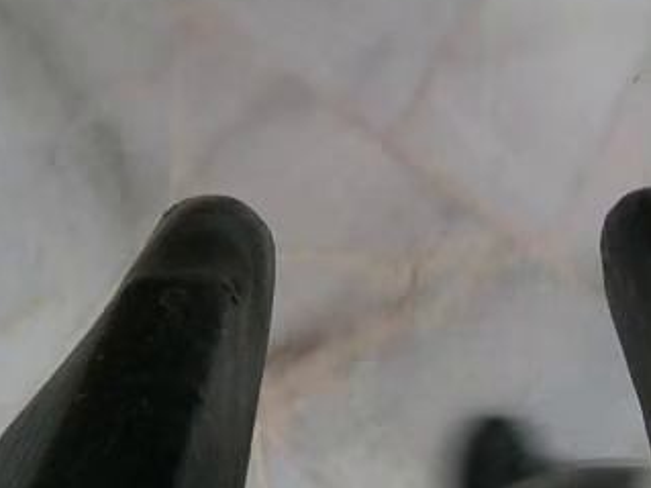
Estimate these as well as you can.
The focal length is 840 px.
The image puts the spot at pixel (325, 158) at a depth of 66.0 cm.
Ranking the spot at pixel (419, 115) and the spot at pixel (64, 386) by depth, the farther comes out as the spot at pixel (419, 115).
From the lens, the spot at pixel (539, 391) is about 62.9 cm away.
